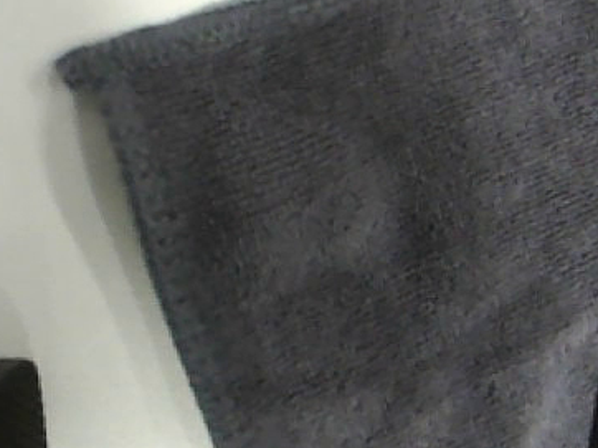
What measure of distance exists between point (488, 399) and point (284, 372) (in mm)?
44

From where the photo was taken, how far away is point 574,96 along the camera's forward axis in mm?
162

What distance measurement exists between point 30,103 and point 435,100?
0.232 feet

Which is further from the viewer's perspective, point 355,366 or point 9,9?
point 355,366

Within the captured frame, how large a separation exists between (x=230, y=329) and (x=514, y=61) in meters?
0.07

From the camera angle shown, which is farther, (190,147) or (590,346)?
(590,346)

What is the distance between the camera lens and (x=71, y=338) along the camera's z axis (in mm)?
131

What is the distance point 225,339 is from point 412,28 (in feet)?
0.21

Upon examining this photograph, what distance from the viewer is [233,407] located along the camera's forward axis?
0.14 metres

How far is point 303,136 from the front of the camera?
14.0 centimetres

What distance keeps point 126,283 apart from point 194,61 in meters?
0.04

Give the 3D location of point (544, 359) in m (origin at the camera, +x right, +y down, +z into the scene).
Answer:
(0.050, 0.028, 0.167)

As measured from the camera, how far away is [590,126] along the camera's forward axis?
16.4cm

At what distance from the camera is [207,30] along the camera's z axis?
13.3 centimetres

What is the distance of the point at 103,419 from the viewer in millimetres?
135

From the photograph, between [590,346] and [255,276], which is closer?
[255,276]

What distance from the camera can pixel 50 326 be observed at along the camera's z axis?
0.426 ft

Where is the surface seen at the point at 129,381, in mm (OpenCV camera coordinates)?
(-28, 26, 136)

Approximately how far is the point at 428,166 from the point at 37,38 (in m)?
0.07

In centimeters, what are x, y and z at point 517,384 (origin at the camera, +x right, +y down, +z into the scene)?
(4.4, 3.2, 16.5)

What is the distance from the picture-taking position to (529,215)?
16.1cm
